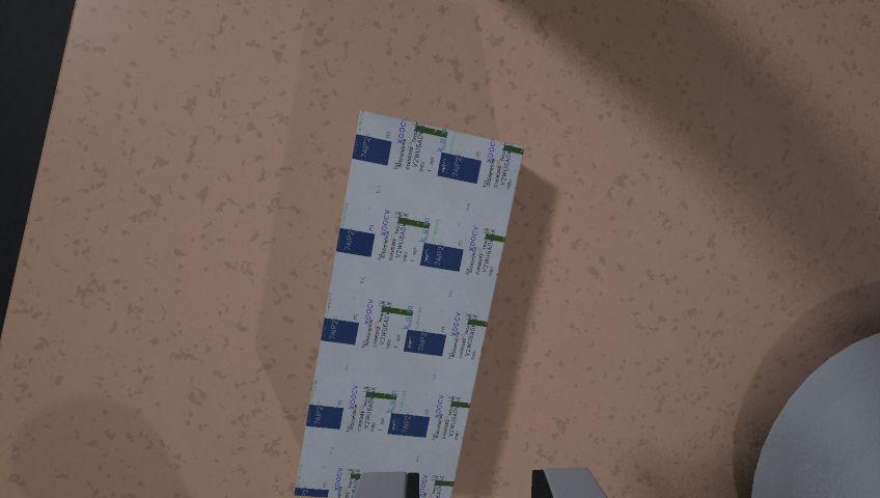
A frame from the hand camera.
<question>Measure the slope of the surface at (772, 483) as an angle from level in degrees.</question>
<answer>17°</answer>
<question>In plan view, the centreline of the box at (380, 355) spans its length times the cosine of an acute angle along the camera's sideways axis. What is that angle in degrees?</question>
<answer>79°</answer>
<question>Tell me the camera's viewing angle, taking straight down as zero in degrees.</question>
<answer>13°</answer>
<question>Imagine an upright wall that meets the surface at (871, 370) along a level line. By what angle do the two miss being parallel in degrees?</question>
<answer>72°</answer>
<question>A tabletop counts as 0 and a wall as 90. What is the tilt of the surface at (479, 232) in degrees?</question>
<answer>0°</answer>
